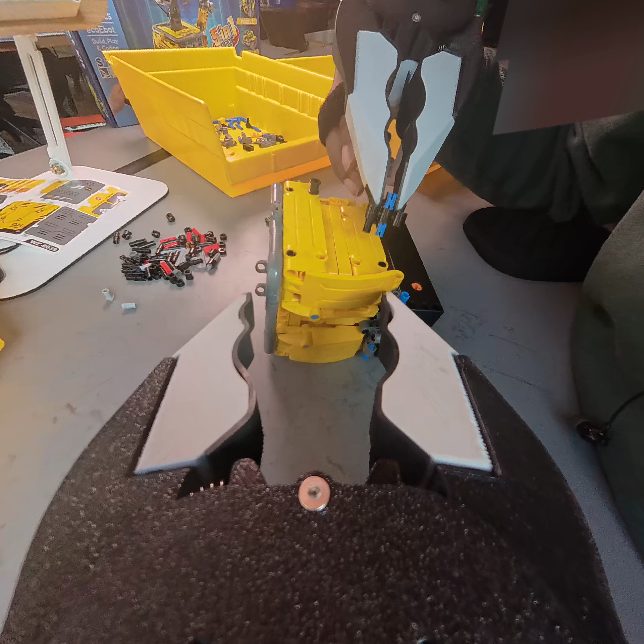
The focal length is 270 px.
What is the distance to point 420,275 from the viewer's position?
0.17 m

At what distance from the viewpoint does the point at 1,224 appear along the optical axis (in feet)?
0.86

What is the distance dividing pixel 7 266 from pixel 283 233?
275mm

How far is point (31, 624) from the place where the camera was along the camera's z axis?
1.59 inches

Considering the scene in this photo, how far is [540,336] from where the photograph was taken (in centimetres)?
24.1

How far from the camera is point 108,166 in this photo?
386mm

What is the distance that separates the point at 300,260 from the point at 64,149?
1.220 feet

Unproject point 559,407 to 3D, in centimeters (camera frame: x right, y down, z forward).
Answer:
(17.5, 6.3, 19.9)

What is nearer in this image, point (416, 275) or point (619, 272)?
point (416, 275)

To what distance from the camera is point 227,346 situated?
95 mm

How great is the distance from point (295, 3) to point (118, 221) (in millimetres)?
939

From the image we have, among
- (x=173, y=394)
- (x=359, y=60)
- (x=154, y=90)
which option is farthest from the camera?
(x=154, y=90)

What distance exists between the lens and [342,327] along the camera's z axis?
17.4 cm

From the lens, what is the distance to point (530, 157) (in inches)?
11.24

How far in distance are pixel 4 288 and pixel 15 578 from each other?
0.22 m

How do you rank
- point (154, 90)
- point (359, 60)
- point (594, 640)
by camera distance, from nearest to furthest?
point (594, 640)
point (359, 60)
point (154, 90)

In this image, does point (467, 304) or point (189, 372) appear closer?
point (189, 372)

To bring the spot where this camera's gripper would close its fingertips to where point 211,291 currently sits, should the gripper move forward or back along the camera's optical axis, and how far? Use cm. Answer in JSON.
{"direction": "forward", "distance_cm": 9.6}

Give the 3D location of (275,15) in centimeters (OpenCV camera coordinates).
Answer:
(-12.6, -84.1, 74.0)

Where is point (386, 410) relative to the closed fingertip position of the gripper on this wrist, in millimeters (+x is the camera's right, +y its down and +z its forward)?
(18, 38, -79)

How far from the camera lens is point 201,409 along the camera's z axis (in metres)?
0.07

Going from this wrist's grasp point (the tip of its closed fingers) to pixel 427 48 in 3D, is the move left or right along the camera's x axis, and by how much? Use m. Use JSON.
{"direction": "right", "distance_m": 0.065}

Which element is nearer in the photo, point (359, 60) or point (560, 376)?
point (359, 60)

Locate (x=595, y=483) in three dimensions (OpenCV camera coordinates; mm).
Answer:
(170, 100, 168)

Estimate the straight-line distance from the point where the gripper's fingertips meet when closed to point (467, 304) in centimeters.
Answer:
17.7

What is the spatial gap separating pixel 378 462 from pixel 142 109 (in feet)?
1.81

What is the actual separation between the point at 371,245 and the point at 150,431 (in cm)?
14.3
